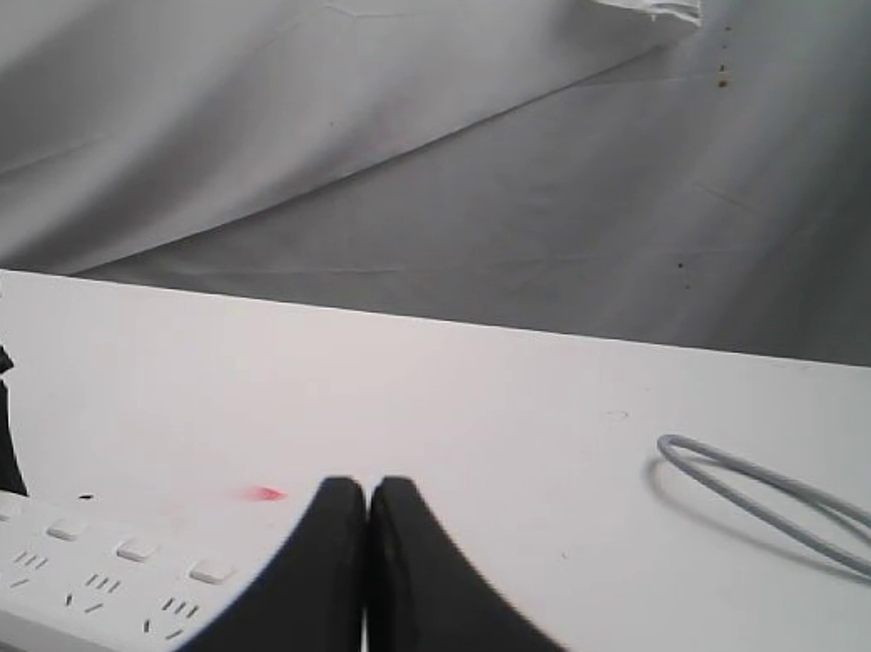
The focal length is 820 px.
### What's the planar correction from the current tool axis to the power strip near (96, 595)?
11 cm left, 16 cm down

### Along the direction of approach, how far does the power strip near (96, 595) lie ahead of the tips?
20 cm

